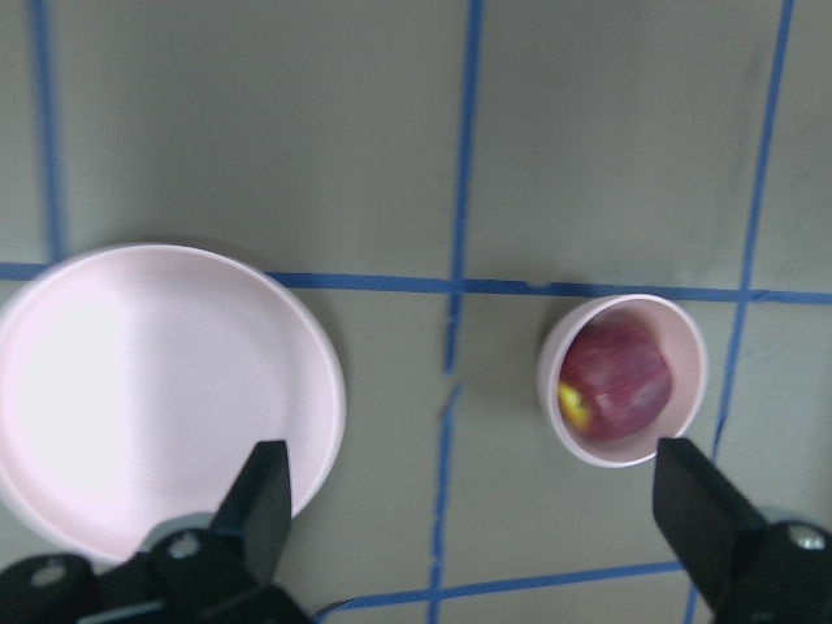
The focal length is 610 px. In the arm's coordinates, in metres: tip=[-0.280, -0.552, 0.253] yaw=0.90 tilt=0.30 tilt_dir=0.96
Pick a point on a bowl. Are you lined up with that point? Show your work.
Bowl: at (674, 332)
Going straight down, the gripper lands at: (341, 302)
Offset right in the image ≈ 0.226 m
Offset up in the image ≈ -0.030 m
Image right, in the arm's axes = (cos(yaw), sin(yaw)) = (cos(0.90), sin(0.90)) = (0.622, 0.783)
Image up, in the arm's axes = (-sin(yaw), cos(yaw)) = (-0.783, 0.622)
Move = offset right * image right + offset up * image up = 0.226 * (0.622, 0.783) + (-0.030) * (-0.783, 0.622) = (0.164, 0.158) m
New position = tip + move = (-0.280, -0.552) + (0.164, 0.158) = (-0.116, -0.394) m
Length of the move = sqrt(0.164^2 + 0.158^2) = 0.228 m
Lined up (within 0.02 m)? 0.228 >= 0.02, so no
